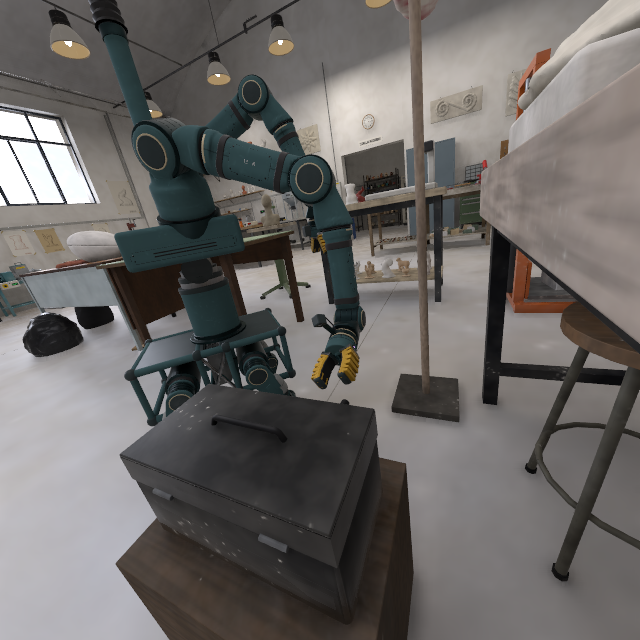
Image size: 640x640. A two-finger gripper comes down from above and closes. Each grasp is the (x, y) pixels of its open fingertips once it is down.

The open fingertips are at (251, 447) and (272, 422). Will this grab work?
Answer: Yes

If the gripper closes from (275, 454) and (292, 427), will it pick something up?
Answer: No

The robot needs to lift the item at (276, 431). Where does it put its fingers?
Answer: [[232, 442], [255, 418]]

